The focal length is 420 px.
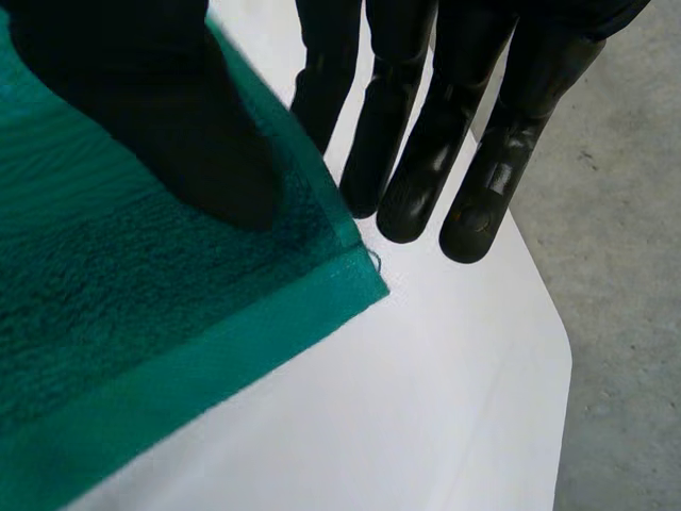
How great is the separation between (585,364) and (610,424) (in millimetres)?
97

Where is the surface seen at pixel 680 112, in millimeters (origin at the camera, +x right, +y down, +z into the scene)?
(367, -149, 444)

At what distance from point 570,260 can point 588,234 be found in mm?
41

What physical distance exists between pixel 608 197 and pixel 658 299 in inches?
5.58

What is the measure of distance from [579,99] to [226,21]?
41.9 centimetres

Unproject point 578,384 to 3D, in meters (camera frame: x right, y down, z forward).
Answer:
(0.348, 0.191, 0.599)

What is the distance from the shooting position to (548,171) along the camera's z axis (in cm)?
52.8

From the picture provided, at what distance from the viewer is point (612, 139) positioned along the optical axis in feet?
1.582

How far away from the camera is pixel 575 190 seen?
0.519m

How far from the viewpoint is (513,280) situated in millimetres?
495

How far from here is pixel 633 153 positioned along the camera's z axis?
1.563ft

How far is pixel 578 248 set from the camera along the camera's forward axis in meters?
0.539

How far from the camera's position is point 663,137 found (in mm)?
457

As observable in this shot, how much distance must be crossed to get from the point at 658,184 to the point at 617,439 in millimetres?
367

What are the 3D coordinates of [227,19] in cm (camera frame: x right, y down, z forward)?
(-7.0, -14.8, 26.5)

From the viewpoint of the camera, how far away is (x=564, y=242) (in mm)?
546

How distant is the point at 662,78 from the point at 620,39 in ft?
0.196

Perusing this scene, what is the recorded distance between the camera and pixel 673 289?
1.638 feet
